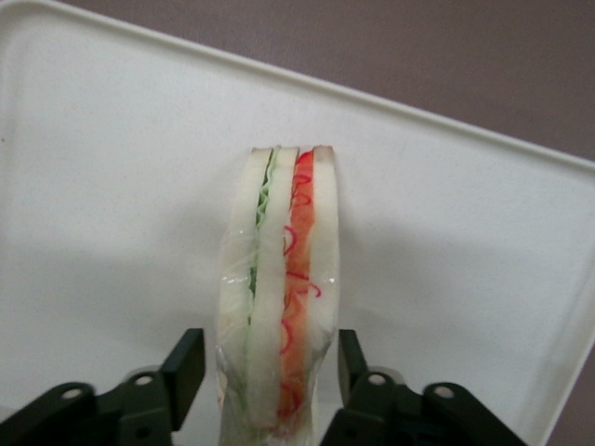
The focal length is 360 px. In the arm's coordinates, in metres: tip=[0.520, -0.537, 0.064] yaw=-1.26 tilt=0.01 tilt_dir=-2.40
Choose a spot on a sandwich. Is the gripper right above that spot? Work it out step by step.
Sandwich: pixel (279, 297)
Spot straight below the gripper: (273, 343)
Error right in the image ≈ 0.005 m
Error up in the image ≈ 0.029 m
Image right, in the arm's axes = (cos(yaw), sin(yaw)) = (cos(-1.26), sin(-1.26)) = (0.306, -0.952)
Image up, in the arm's axes = (-sin(yaw), cos(yaw)) = (0.952, 0.306)
Move = error right × image right + error up × image up = 0.005 × (0.306, -0.952) + 0.029 × (0.952, 0.306) = (0.029, 0.004) m
Goal = tip + move = (0.520, -0.537) + (0.029, 0.004) = (0.549, -0.533) m
Distance to move = √(0.029² + 0.004²) = 0.029 m
Lined up (within 0.02 m)? 0.029 ≥ 0.02, so no
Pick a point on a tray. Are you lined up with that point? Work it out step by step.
Tray: pixel (112, 139)
Spot straight below the gripper: (273, 343)
Error right in the image ≈ -0.091 m
Error up in the image ≈ 0.095 m
Image right, in the arm's axes = (cos(yaw), sin(yaw)) = (cos(-1.26), sin(-1.26)) = (0.306, -0.952)
Image up, in the arm's axes = (-sin(yaw), cos(yaw)) = (0.952, 0.306)
Move = error right × image right + error up × image up = -0.091 × (0.306, -0.952) + 0.095 × (0.952, 0.306) = (0.063, 0.116) m
Goal = tip + move = (0.520, -0.537) + (0.063, 0.116) = (0.583, -0.421) m
Distance to move = √(0.063² + 0.116²) = 0.132 m
Lined up (within 0.02 m)? 0.132 ≥ 0.02, so no
